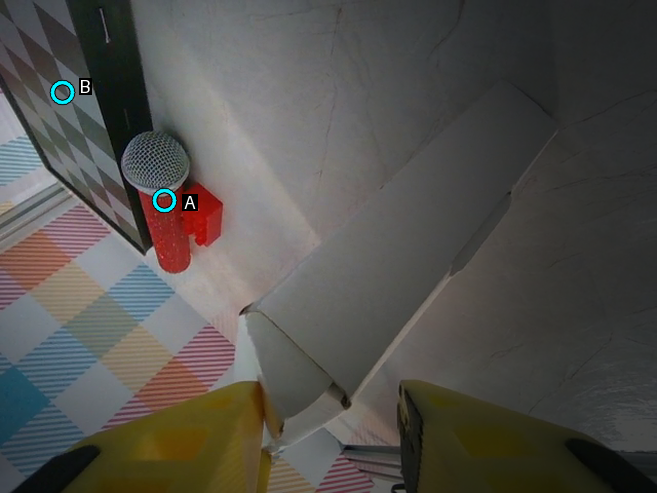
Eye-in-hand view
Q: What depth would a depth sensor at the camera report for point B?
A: about 12.5 inches
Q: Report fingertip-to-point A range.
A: about 11.9 inches
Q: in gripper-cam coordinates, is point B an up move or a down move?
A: up
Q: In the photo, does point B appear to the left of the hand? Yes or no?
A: yes
